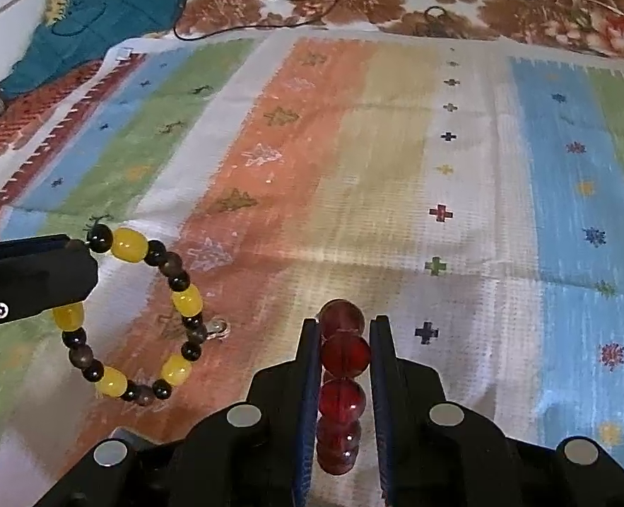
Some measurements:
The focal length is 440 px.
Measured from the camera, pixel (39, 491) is 245 mm away.
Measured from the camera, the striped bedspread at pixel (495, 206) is 359 mm away.
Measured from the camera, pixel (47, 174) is 514 mm away.
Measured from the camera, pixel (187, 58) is 649 mm away.
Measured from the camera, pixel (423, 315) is 306 mm away.
